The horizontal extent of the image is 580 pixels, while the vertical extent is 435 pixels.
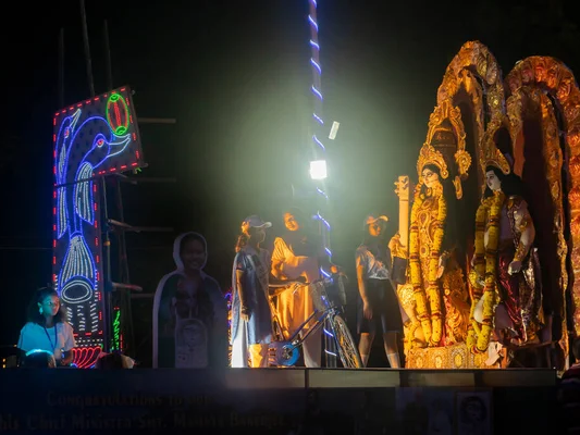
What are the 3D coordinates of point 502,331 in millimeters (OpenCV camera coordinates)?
(2149, 1151, 10450)

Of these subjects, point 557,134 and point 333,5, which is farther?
point 333,5

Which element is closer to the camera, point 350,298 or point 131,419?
point 131,419

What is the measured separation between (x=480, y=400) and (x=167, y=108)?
505 inches

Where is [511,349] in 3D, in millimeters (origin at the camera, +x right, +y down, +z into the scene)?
(2226, 1326, 10348)

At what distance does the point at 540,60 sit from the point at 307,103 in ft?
18.6

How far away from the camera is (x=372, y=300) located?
12000mm

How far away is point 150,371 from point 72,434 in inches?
20.0

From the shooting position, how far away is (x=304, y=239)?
1226 cm

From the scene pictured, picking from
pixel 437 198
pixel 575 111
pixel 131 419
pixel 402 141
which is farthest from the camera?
pixel 402 141

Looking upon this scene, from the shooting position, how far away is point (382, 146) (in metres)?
17.1

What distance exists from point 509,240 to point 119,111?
221 inches

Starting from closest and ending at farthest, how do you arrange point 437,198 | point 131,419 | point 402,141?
point 131,419
point 437,198
point 402,141

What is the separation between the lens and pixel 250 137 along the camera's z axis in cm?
1768

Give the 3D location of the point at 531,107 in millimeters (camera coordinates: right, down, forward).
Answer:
(2452, -1121, 10471)

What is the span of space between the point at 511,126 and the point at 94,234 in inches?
223

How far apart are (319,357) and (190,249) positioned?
175 inches

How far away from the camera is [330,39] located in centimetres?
1757

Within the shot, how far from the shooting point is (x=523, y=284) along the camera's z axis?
10.1 meters

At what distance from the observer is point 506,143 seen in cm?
1089

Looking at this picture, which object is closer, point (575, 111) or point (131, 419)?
point (131, 419)

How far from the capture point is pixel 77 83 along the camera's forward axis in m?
17.3

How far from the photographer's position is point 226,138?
17.6 metres
